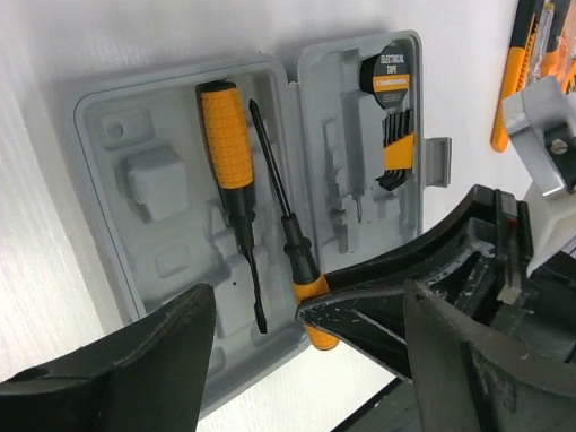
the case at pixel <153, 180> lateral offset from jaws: left: 80 millimetres
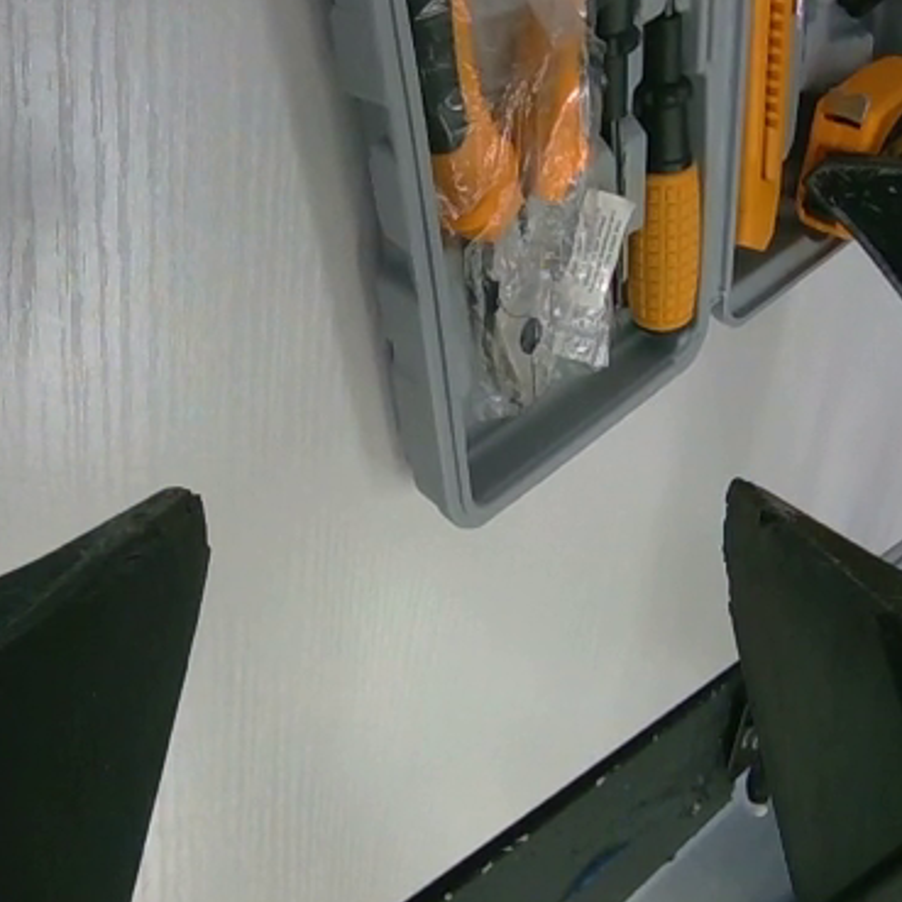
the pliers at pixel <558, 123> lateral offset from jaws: right: 22 millimetres
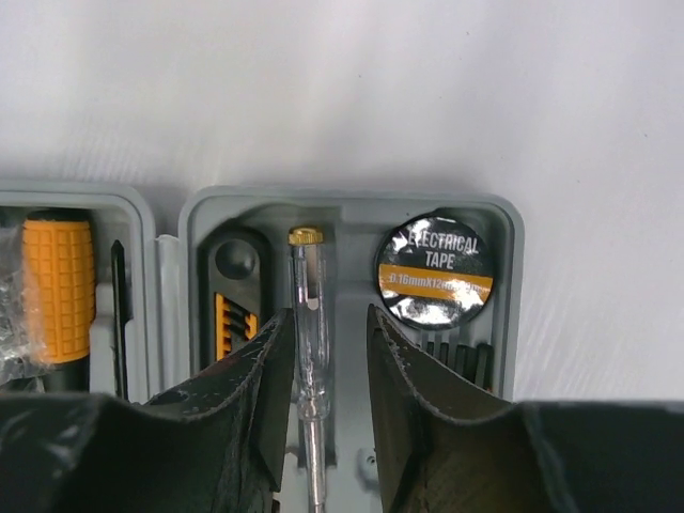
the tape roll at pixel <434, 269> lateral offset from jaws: right: 38 millimetres
